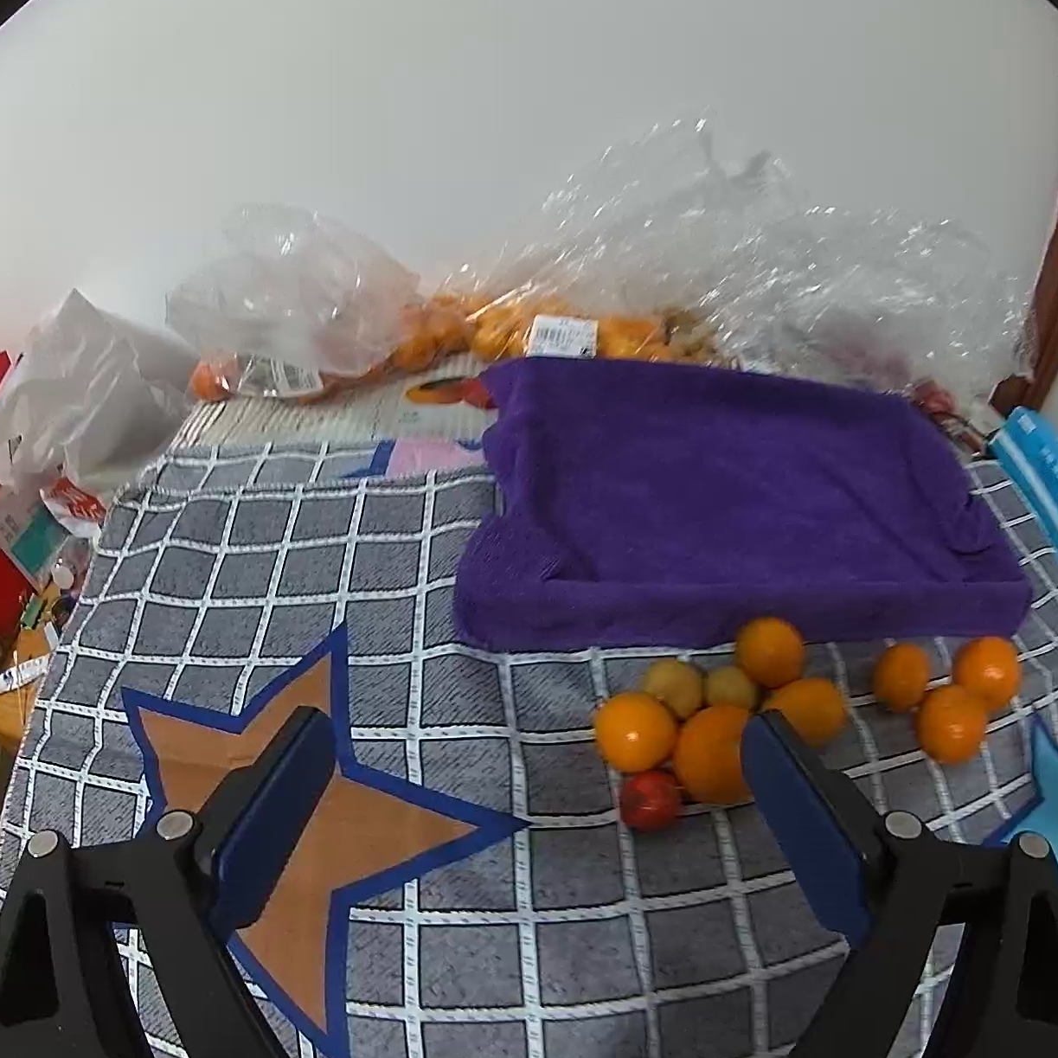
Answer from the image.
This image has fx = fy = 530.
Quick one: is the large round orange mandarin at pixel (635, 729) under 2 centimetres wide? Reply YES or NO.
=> NO
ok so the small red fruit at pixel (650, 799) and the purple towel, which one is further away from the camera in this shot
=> the purple towel
